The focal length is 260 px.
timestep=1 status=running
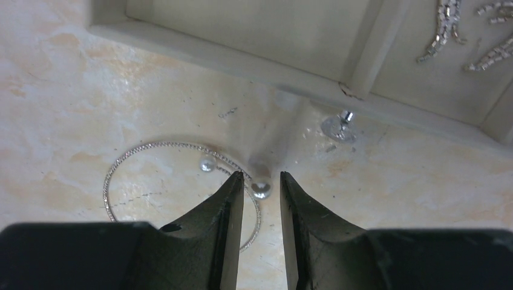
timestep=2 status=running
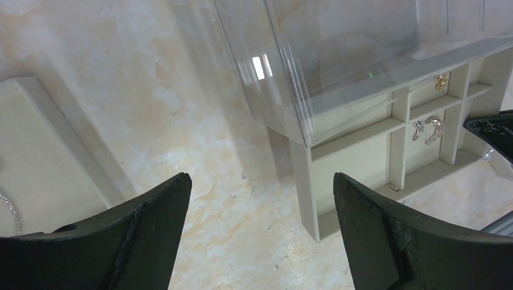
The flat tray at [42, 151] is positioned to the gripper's left.
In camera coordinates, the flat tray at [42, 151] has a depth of 8.2 inches.
